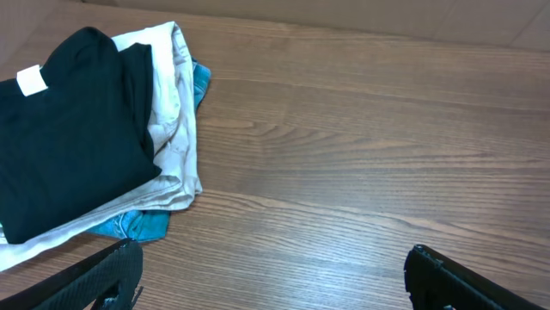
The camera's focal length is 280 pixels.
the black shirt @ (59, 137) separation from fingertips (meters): 0.292
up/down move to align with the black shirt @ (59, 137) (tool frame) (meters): down: 0.035
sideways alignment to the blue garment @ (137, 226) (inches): left: 6.4
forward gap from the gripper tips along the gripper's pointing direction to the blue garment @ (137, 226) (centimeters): 18.8
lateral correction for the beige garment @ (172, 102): left
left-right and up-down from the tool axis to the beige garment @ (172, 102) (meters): left: 0.133, then down: 0.025
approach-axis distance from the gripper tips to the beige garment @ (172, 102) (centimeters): 28.0
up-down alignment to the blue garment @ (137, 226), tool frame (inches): down: 5.8
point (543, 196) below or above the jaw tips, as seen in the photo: above
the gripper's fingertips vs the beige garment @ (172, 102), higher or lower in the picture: lower
